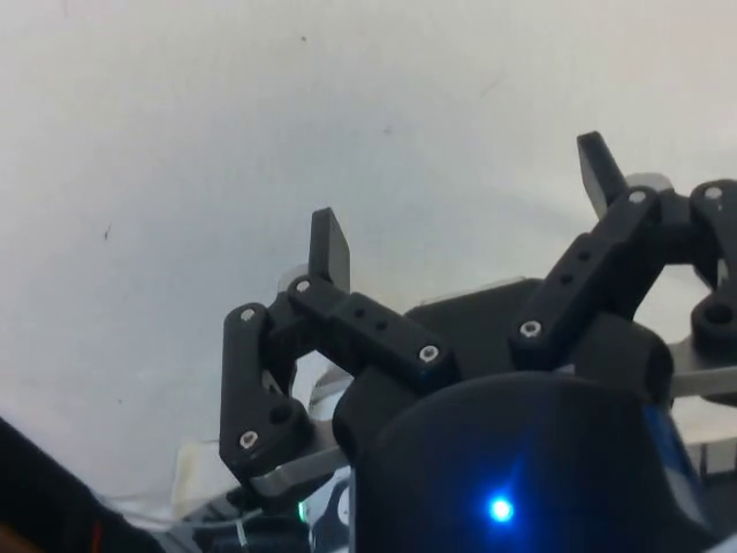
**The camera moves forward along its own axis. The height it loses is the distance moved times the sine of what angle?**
Roughly 46°

